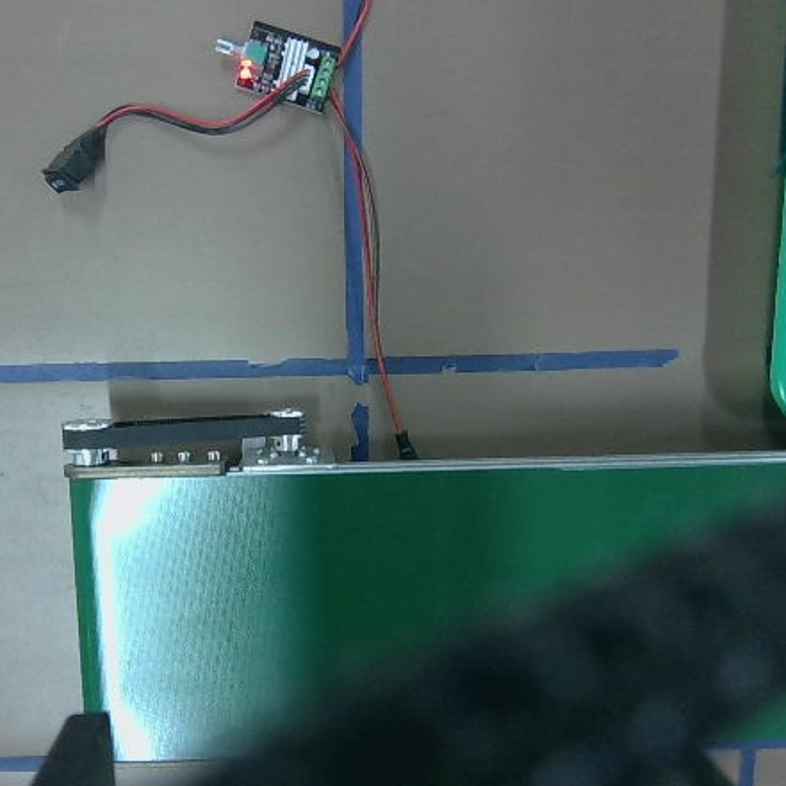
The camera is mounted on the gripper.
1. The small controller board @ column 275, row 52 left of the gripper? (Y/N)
Y.
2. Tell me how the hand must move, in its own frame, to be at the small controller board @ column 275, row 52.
Left by 1.0 in, up by 9.0 in and forward by 12.4 in.
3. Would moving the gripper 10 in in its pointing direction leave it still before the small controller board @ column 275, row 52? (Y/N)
Y.
